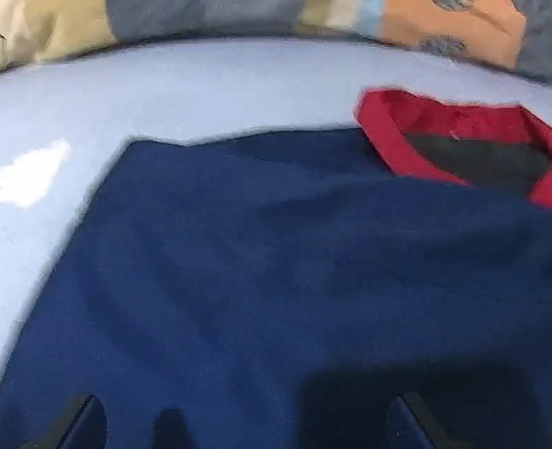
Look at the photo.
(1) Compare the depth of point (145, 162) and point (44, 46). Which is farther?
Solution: Point (44, 46).
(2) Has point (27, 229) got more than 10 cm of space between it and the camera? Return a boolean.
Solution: True
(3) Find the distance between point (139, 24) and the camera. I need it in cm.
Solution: 50.7 cm.
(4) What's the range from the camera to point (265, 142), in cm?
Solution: 31.0 cm.
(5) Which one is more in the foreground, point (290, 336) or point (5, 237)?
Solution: Point (290, 336).
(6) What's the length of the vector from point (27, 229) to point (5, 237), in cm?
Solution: 1.9 cm.
